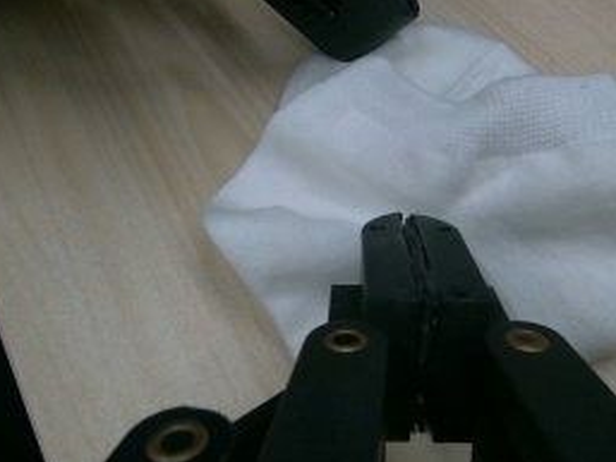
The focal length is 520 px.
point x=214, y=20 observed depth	6.4 in.
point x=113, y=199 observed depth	5.5 in.
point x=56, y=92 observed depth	6.2 in.
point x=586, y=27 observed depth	5.5 in.
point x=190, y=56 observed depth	6.2 in.
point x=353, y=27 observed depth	5.0 in.
